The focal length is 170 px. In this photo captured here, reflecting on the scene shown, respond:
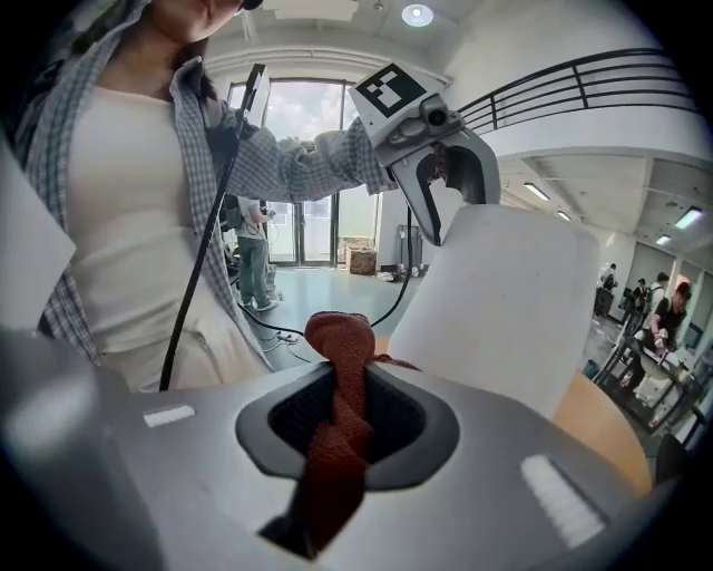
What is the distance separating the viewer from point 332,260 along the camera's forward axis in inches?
149.19

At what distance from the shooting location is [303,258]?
3.68 m

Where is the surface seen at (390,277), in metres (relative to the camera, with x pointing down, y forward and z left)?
(-0.071, 3.279, -0.747)

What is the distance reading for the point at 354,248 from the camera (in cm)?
366.3

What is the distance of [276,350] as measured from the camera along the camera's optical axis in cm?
135.0

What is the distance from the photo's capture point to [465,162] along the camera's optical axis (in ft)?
0.42

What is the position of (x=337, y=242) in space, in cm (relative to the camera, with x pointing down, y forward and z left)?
(-86.4, 372.1, 36.2)

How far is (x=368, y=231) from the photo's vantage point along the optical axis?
3778 millimetres

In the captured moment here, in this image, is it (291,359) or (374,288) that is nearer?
(291,359)

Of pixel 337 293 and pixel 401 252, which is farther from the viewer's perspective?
pixel 401 252

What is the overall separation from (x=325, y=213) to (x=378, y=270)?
1.72 meters

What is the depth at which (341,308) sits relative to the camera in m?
2.19

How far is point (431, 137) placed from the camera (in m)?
0.12

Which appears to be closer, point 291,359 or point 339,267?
point 291,359

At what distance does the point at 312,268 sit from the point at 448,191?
373.8cm

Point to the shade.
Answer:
(502, 300)

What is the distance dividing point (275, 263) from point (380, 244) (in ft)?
7.86

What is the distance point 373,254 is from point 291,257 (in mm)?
1837
